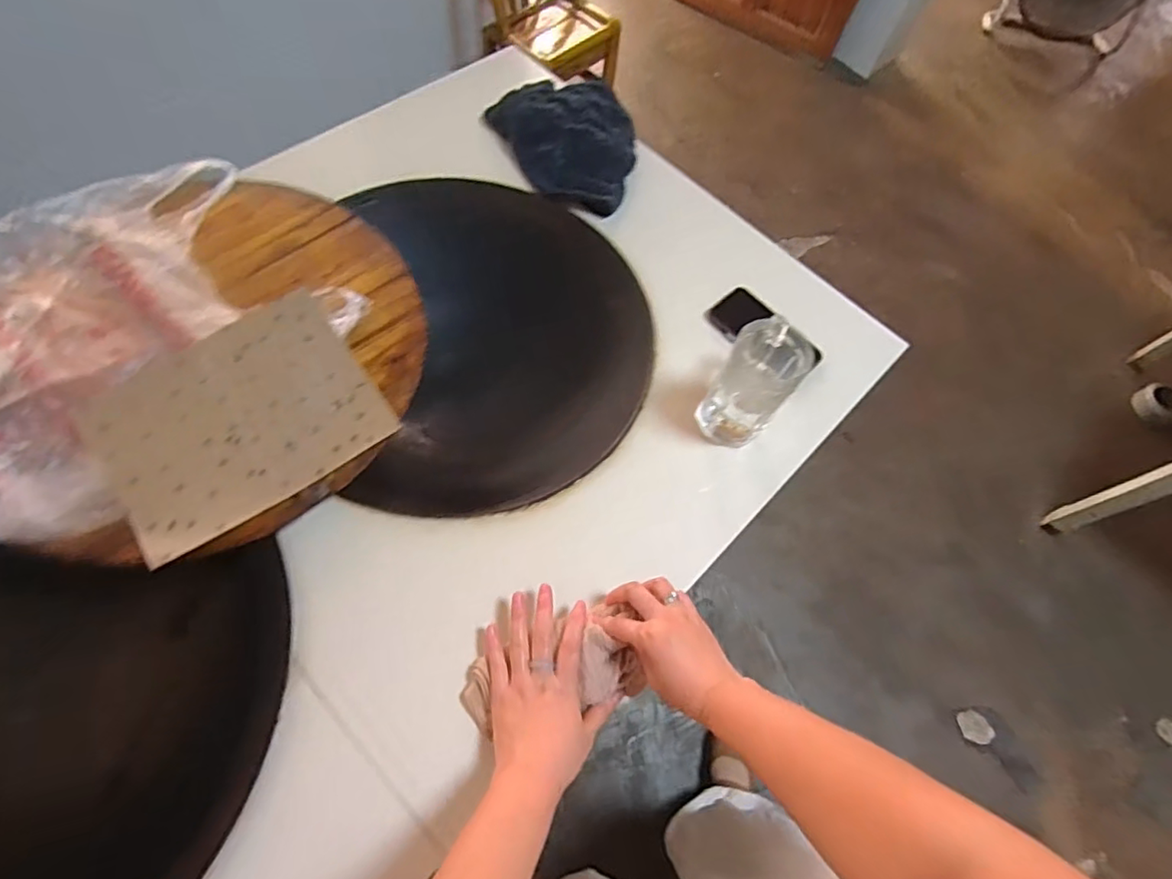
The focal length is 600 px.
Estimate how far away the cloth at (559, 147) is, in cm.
87.3
